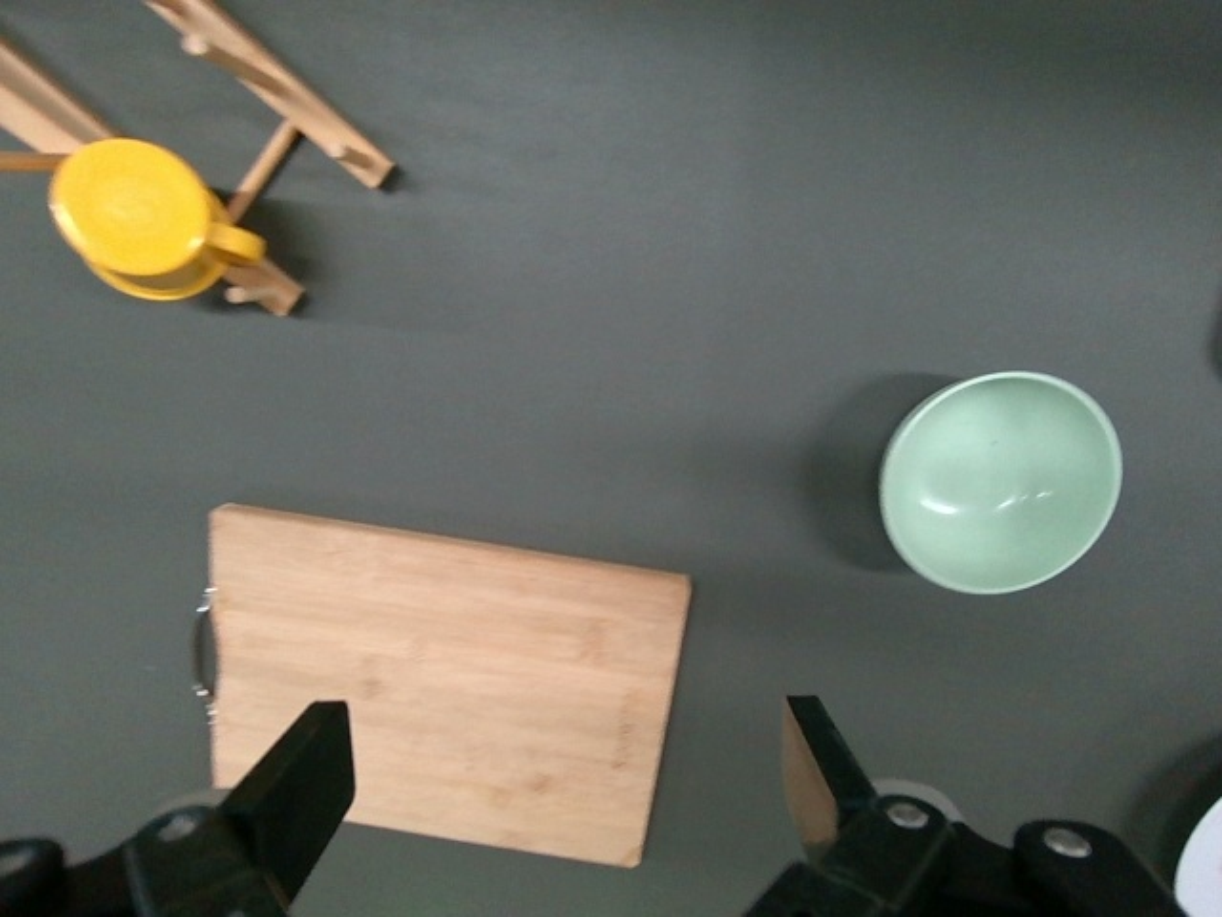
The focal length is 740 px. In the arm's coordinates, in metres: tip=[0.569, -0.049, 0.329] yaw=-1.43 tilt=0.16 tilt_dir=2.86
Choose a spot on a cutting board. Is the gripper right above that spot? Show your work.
Cutting board: pixel (438, 679)
Spot straight below the gripper: (633, 445)
Error right in the picture ≈ -0.140 m
Error up in the picture ≈ -0.166 m
Picture right, in the arm's axes = (cos(yaw), sin(yaw)) = (cos(-1.43), sin(-1.43)) = (0.140, -0.990)
Picture up, in the arm's axes = (-sin(yaw), cos(yaw)) = (0.990, 0.140)
Move = error right × picture right + error up × picture up = -0.140 × (0.140, -0.990) + (-0.166) × (0.990, 0.140) = (-0.184, 0.115) m
Goal = tip + move = (0.569, -0.049) + (-0.184, 0.115) = (0.385, 0.066) m
Distance to move = √((-0.184)² + 0.115²) = 0.217 m
Lined up (within 0.02 m)? 0.217 ≥ 0.02, so no
